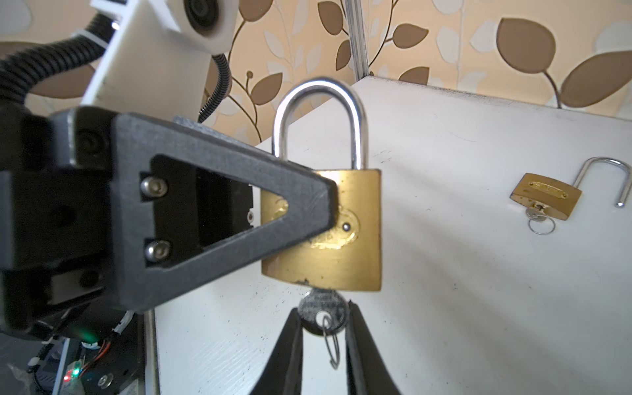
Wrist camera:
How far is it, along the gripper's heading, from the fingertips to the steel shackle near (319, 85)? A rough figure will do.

Looks like 3 centimetres.

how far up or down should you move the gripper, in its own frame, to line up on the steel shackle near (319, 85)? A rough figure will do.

It's 8 centimetres up in the gripper's frame.

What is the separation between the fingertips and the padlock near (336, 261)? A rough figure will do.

approx 3 centimetres

